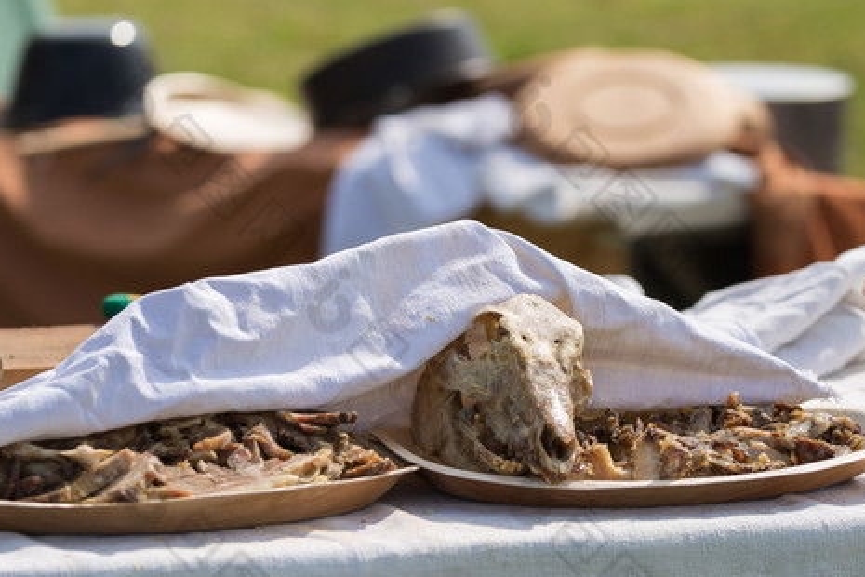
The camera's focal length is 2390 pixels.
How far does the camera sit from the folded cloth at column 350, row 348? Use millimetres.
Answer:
The folded cloth at column 350, row 348 sits about 1584mm away.
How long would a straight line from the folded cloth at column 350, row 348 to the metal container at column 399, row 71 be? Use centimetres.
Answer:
It comes to 144.4cm.
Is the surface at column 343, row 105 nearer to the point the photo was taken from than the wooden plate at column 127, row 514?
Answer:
No.
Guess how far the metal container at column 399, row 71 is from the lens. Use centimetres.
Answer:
Looks like 298.4cm.
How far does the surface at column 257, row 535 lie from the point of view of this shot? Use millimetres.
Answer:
I'd estimate 1493mm.
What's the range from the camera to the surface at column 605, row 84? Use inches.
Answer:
About 115.4in.
